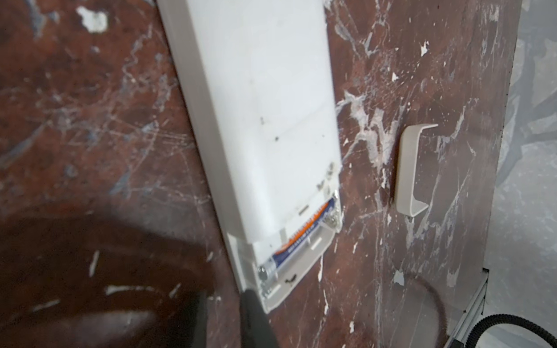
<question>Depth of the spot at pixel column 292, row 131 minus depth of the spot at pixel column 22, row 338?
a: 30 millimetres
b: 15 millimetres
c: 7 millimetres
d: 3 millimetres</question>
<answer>a</answer>
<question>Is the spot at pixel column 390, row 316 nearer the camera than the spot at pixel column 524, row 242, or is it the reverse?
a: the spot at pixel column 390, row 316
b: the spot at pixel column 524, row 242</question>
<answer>a</answer>
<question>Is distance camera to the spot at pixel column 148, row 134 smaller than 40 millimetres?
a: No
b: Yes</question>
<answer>a</answer>
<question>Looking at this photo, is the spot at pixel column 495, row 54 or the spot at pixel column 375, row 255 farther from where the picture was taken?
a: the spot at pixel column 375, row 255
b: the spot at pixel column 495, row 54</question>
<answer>b</answer>
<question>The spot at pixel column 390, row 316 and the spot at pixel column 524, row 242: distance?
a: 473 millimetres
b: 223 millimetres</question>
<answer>a</answer>
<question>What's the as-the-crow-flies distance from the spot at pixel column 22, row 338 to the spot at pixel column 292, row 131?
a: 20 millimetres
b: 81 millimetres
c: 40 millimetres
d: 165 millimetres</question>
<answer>b</answer>
